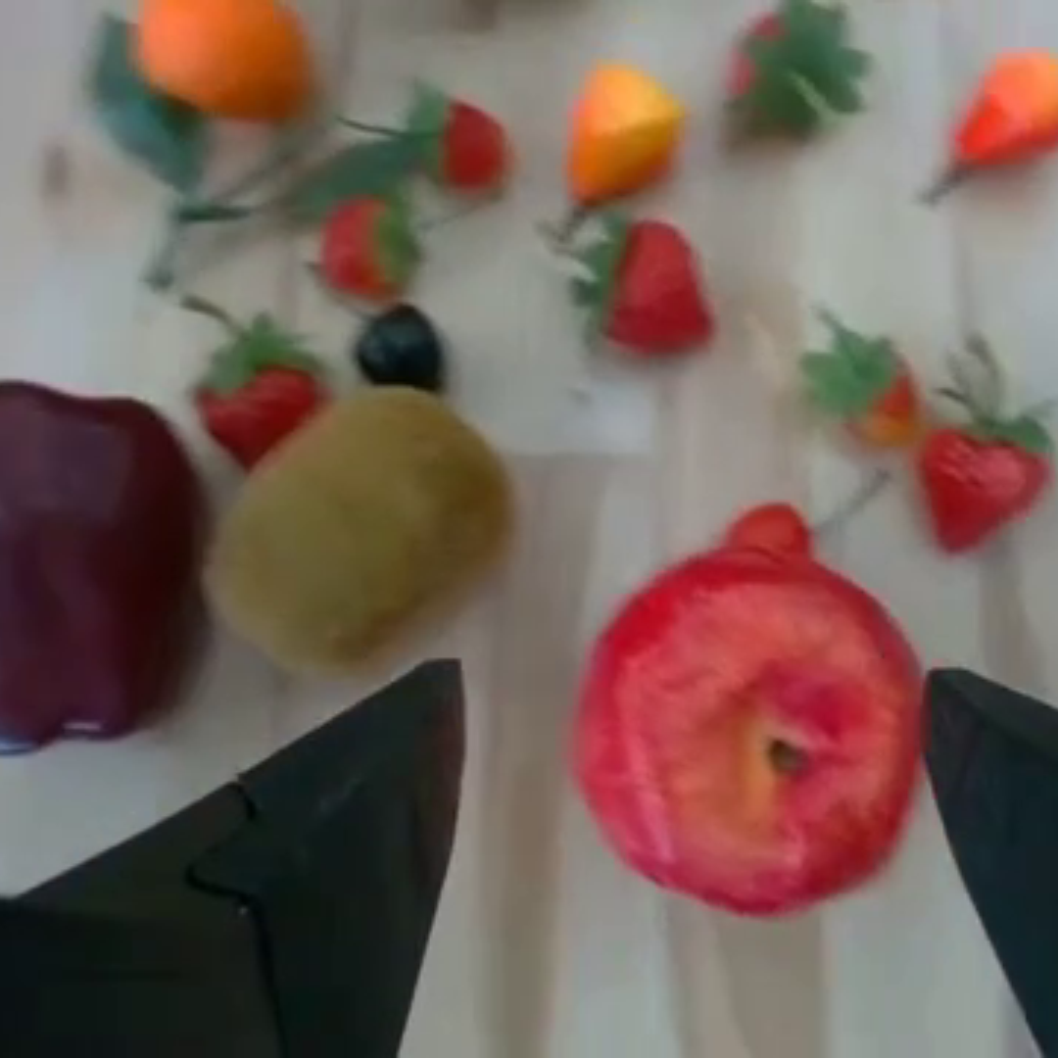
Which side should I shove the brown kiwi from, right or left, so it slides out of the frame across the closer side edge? right
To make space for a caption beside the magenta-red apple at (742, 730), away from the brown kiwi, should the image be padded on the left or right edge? right
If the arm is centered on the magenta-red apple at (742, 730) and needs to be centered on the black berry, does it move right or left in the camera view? left
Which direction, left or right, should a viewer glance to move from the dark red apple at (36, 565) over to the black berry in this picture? right
